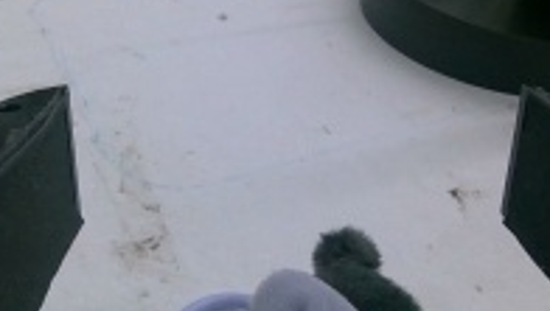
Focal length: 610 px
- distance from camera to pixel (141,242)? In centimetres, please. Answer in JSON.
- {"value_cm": 20.3}
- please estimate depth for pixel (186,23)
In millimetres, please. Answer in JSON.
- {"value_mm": 316}
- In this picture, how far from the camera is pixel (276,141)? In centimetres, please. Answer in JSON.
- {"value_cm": 25.0}
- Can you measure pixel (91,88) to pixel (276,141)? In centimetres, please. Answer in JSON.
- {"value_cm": 8.6}
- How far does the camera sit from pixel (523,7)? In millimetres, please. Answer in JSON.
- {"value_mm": 375}
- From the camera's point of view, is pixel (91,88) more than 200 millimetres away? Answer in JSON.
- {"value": true}
